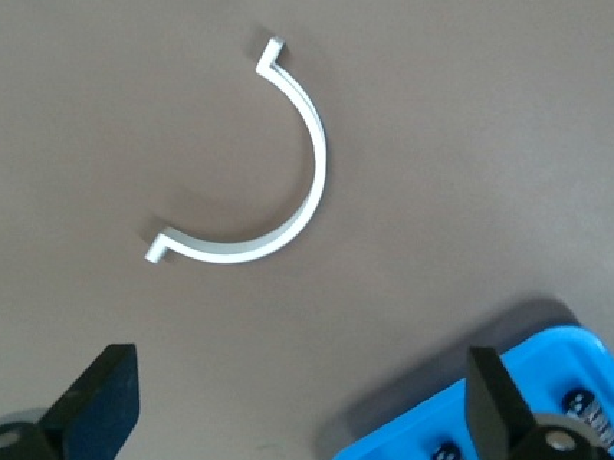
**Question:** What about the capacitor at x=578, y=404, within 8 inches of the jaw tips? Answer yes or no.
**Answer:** no

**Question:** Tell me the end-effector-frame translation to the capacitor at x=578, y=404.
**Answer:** right: 8.4 inches / down: 6.5 inches / forward: 11.4 inches

